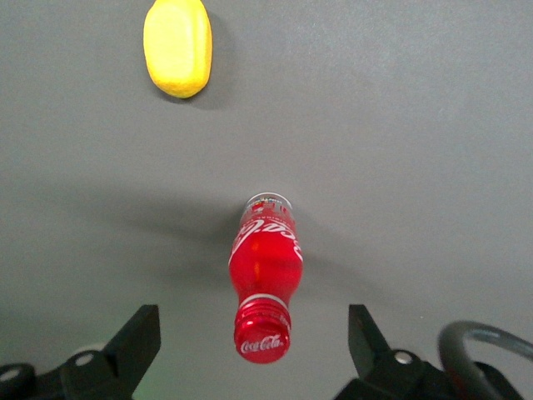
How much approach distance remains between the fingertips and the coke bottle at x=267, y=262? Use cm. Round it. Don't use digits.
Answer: Three centimetres.
